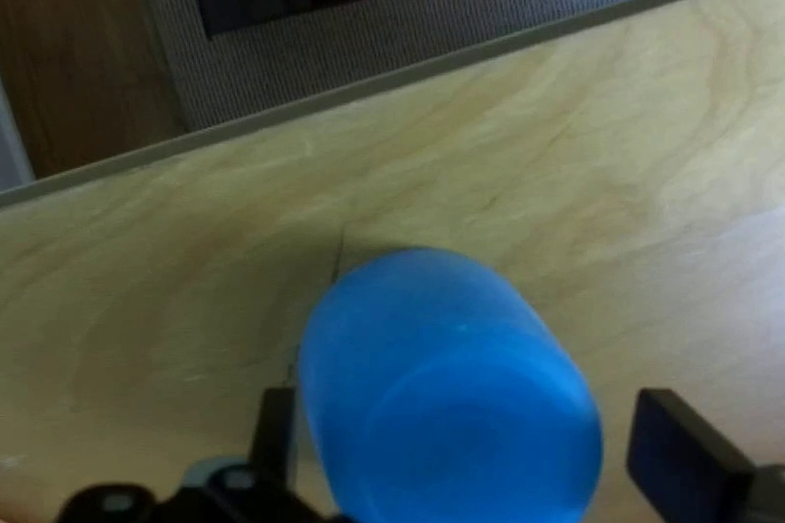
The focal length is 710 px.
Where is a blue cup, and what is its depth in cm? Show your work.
Position in the image: (445, 395)
Opposite edges: (335, 497), (551, 336)
Span in the image = √((551 - 335)² + (497 - 336)²) = 269 px
True span ≈ 5.9 cm
Depth = focal length × true span / span in the image = 710 × 5.9 / 269 = 15.6 cm
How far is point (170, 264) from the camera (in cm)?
21.8
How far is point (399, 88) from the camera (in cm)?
20.9
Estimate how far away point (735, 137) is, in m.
0.210
